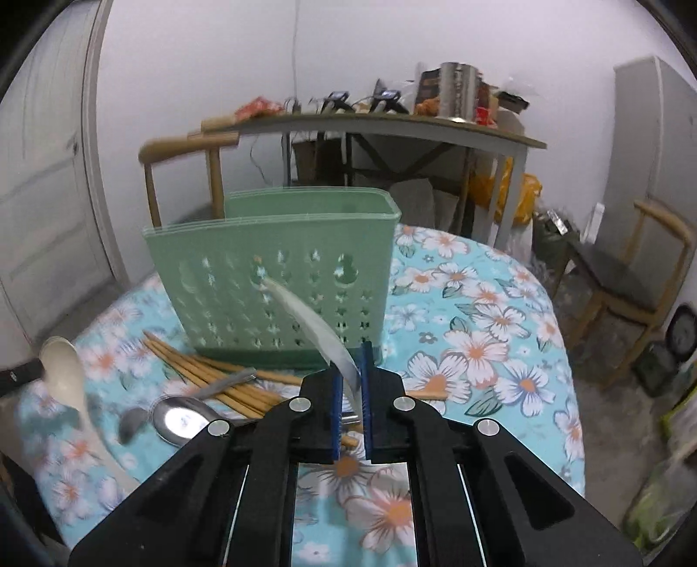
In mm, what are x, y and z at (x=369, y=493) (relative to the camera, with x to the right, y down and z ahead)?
(9, 136, 139)

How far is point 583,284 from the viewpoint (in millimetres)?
1333

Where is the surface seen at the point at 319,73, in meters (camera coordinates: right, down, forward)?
(-0.303, -1.746, 1.664)

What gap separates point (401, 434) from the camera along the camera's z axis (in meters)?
0.068

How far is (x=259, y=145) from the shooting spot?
160.5cm

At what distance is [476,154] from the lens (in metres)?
1.276

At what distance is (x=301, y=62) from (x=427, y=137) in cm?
199.3

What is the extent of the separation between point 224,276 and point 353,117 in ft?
1.959

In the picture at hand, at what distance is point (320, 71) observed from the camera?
165.3 centimetres

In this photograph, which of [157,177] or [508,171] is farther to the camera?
[508,171]

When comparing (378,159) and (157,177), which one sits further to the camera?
(378,159)

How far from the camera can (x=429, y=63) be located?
1.327m

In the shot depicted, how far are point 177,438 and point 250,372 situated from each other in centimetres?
8.9

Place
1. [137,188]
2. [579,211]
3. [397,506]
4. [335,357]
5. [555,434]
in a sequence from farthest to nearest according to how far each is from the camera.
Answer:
[579,211]
[137,188]
[555,434]
[397,506]
[335,357]

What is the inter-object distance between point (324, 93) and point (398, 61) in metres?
0.666

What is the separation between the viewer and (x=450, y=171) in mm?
1428

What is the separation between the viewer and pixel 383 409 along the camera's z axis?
0.078 meters
